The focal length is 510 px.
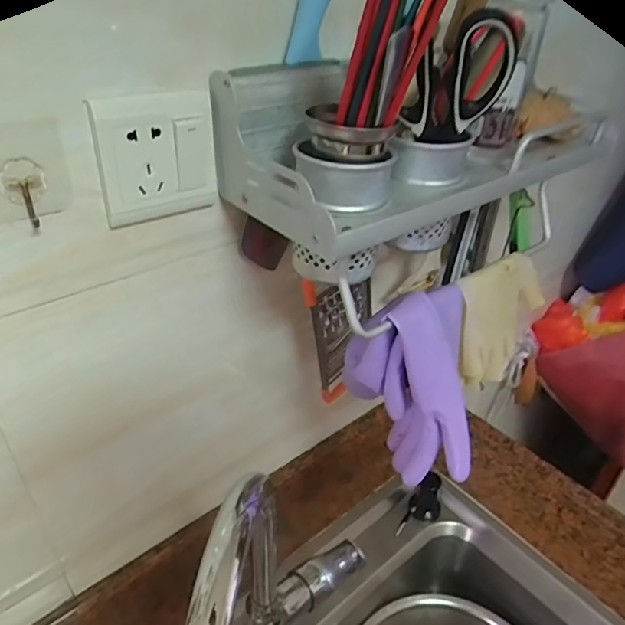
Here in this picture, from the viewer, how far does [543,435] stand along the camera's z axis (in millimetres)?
1195

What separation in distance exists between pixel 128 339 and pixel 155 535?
252mm

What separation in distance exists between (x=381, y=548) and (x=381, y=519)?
0.036m

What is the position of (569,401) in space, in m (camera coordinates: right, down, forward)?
(0.543, 0.188, 1.098)

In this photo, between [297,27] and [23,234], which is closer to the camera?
[23,234]

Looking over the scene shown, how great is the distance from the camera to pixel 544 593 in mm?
637

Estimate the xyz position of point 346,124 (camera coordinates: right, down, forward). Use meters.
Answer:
(0.022, -0.124, 0.338)

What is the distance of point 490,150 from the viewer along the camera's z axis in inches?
19.92

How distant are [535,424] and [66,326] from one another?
1082mm

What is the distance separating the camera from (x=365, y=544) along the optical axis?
26.76 inches

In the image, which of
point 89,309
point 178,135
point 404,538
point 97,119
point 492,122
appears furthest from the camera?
point 404,538

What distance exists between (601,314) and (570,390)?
0.166 metres

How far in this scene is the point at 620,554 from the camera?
66.0cm

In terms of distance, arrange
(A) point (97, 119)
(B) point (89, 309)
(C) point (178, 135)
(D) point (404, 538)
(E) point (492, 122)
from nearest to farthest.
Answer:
(A) point (97, 119)
(C) point (178, 135)
(B) point (89, 309)
(E) point (492, 122)
(D) point (404, 538)

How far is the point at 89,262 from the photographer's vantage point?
0.379 metres

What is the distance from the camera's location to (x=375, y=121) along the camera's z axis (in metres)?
0.338

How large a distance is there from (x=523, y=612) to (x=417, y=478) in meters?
0.353

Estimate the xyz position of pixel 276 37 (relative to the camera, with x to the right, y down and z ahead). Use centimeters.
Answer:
(-2.7, -21.0, 39.2)

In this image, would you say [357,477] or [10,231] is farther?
[357,477]

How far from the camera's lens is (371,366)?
0.441 m

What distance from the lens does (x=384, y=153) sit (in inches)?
14.50

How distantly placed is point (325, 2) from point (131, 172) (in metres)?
0.194

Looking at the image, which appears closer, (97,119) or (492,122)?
(97,119)
